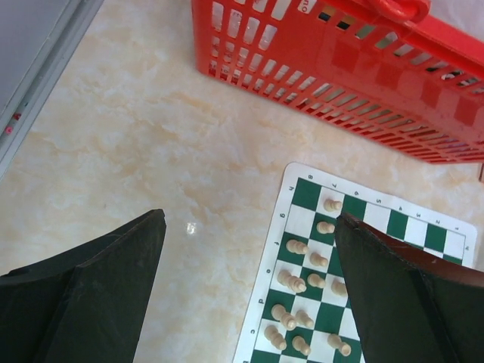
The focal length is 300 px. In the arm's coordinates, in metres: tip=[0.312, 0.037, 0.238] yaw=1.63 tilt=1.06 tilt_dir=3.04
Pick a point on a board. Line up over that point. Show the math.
Board: at (434, 232)
Spot straight below the gripper: (200, 226)
Gap right in the picture ≈ 0.351 m
Gap up in the picture ≈ -0.011 m
Picture right, in the arm's axes = (cos(yaw), sin(yaw)) = (cos(1.63), sin(1.63)) = (-0.059, 0.998)
Picture up, in the arm's axes = (-sin(yaw), cos(yaw)) = (-0.998, -0.059)
Move = gap right × picture right + gap up × picture up = 0.351 × (-0.059, 0.998) + (-0.011) × (-0.998, -0.059) = (-0.010, 0.351) m
Goal = tip + move = (0.312, 0.037) + (-0.010, 0.351) = (0.302, 0.388) m
Distance to move = √((-0.010)² + 0.351²) = 0.351 m
Lined up already (within 0.02 m)? 0.351 ≥ 0.02, so no
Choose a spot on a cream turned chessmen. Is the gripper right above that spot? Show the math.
Cream turned chessmen: at (281, 315)
Spot straight below the gripper: (200, 226)
Gap right in the picture ≈ 0.098 m
Gap up in the picture ≈ -0.108 m
Picture right, in the arm's axes = (cos(yaw), sin(yaw)) = (cos(1.63), sin(1.63)) = (-0.059, 0.998)
Picture up, in the arm's axes = (-sin(yaw), cos(yaw)) = (-0.998, -0.059)
Move = gap right × picture right + gap up × picture up = 0.098 × (-0.059, 0.998) + (-0.108) × (-0.998, -0.059) = (0.102, 0.104) m
Goal = tip + move = (0.312, 0.037) + (0.102, 0.104) = (0.414, 0.141) m
Distance to move = √(0.102² + 0.104²) = 0.146 m
Lined up (within 0.02 m)? 0.146 ≥ 0.02, so no
